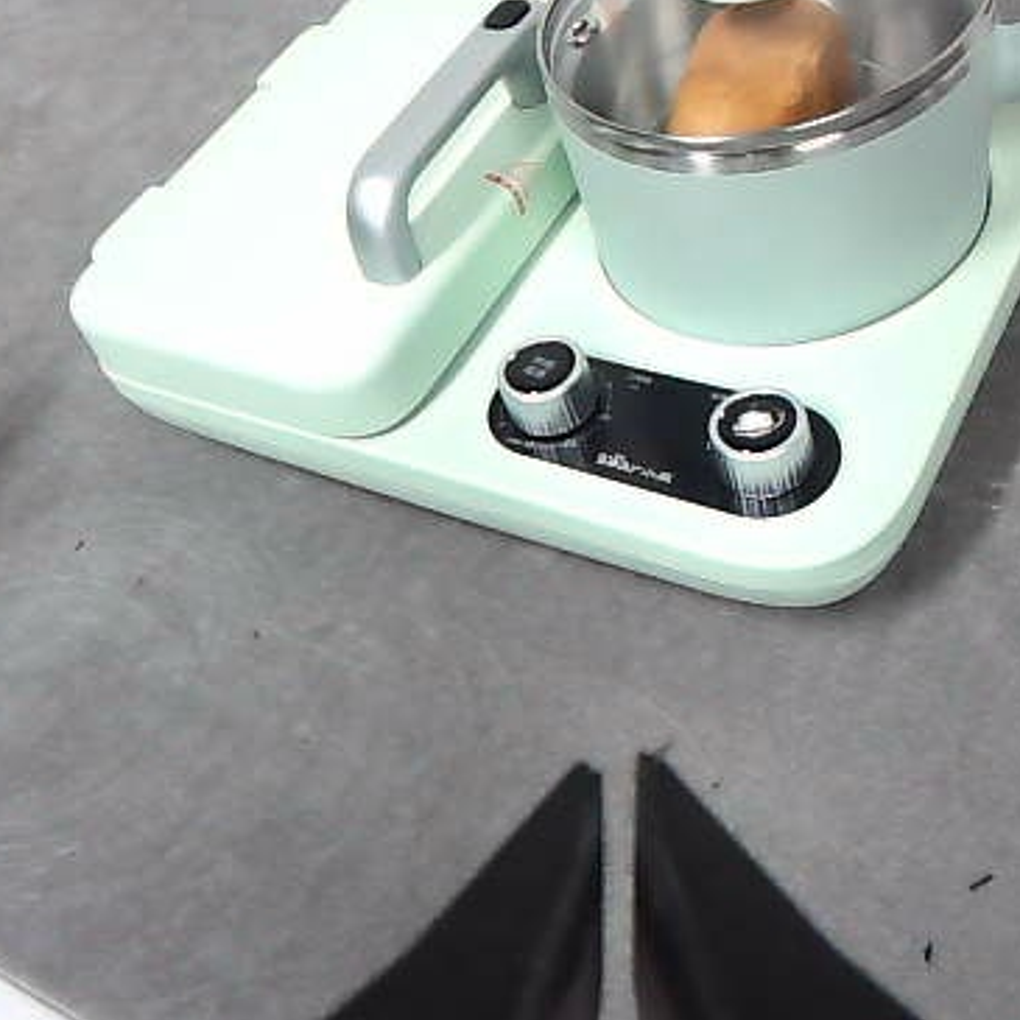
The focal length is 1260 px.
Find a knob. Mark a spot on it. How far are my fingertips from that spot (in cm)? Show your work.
Where the fingertips would meet: pixel (622, 804), depth: about 12.3 cm
Knob: pixel (549, 381), depth: about 44.4 cm
Ahead = object depth - fingertip depth = 44.4 - 12.3 = 32.1 cm
Right of the fingertips: about -2.3 cm
Down from the fingertips: about -7.2 cm
Total distance = sqrt(ahead^2 + right^2 + down^2) = sqrt(32.1^2 + (-2.3)^2 + (-7.2)^2) = 33.0 cm
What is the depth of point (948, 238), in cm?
44.9
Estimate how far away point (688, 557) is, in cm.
41.7
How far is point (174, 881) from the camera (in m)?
0.440
